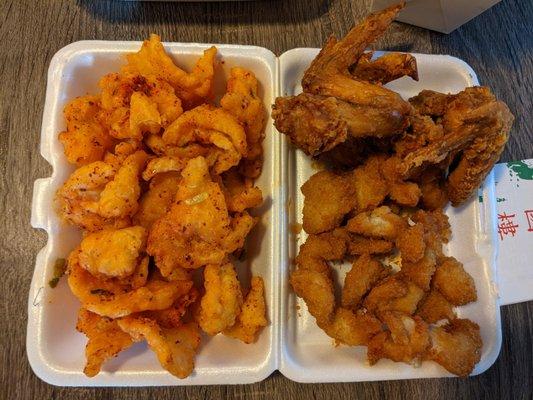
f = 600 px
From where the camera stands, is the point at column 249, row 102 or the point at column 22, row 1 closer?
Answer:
The point at column 249, row 102
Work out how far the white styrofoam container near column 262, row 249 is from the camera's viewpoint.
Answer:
415 mm
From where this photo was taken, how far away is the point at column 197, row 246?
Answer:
373 mm
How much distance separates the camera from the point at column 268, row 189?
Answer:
416 mm
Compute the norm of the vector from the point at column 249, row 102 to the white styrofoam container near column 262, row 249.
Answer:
100 mm
